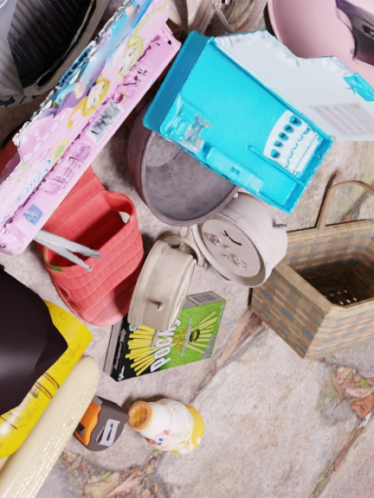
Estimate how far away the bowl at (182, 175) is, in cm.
77.1
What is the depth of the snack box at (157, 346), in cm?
92.0
